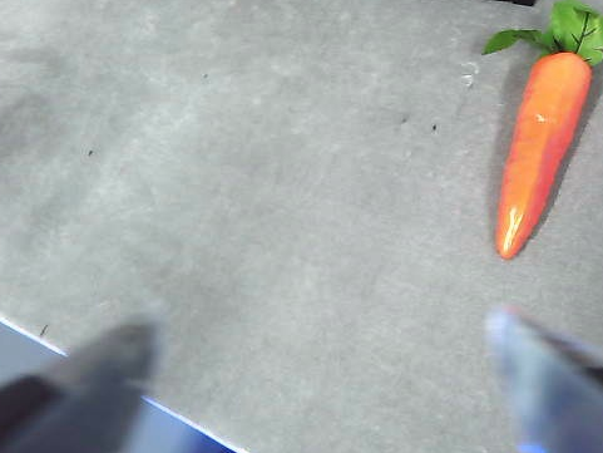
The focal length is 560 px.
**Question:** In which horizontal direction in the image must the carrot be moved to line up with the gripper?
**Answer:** left

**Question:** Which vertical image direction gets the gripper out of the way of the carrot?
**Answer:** down

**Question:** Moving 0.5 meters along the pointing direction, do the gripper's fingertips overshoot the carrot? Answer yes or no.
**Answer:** yes

